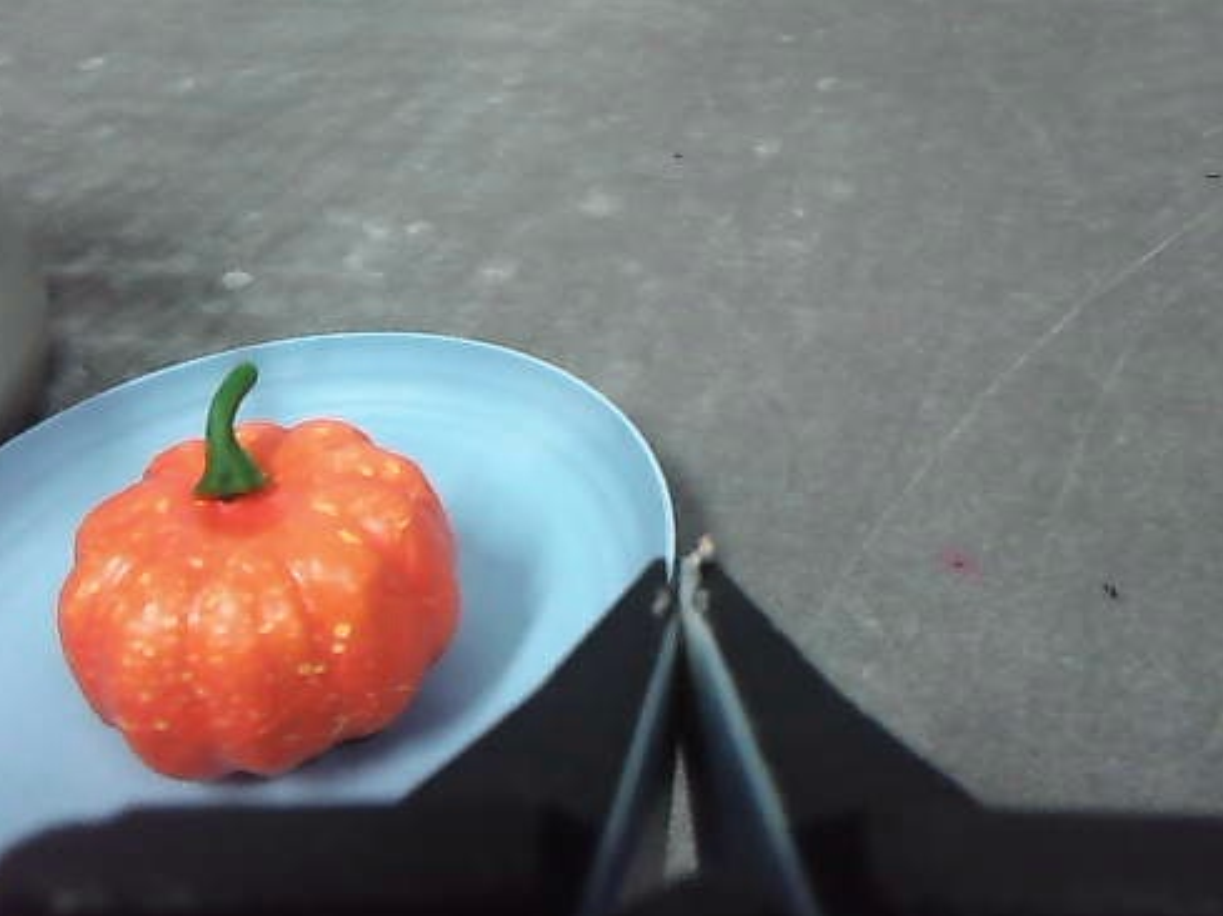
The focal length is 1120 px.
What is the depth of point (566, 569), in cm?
29.5
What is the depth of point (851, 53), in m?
0.604
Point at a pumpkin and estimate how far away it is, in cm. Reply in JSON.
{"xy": [258, 601], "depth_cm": 22.2}
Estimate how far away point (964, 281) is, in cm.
40.7
